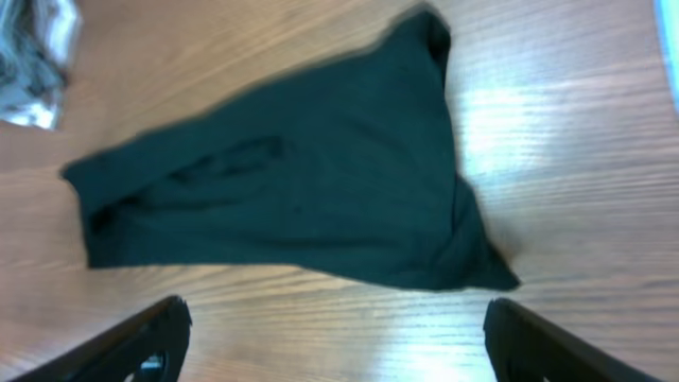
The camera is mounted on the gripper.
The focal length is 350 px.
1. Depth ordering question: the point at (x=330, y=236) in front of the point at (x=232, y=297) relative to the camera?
yes
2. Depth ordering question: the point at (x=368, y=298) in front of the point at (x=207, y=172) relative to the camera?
yes
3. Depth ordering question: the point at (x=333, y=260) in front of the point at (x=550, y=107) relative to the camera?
no
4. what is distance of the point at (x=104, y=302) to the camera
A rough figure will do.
21 in
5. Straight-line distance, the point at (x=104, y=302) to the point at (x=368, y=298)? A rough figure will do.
17 in
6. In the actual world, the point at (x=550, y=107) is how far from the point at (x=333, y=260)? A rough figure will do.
10 in
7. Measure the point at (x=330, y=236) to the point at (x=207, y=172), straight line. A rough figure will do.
7 in
